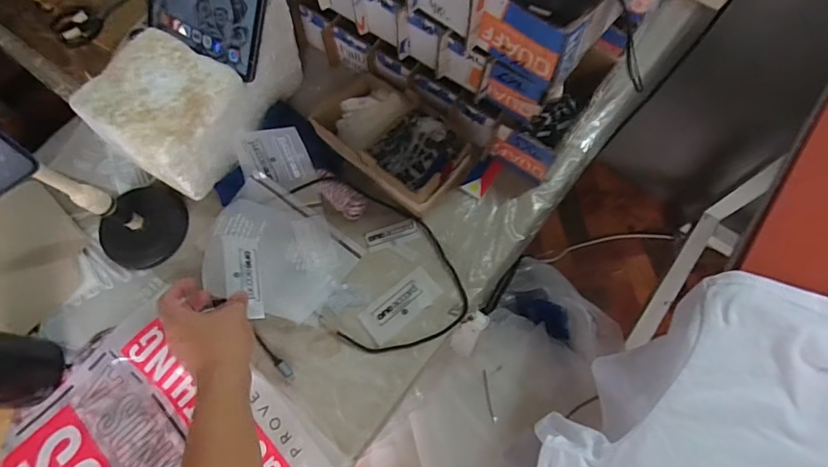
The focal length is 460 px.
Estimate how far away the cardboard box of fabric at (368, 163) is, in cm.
59.1
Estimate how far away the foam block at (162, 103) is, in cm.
55.9
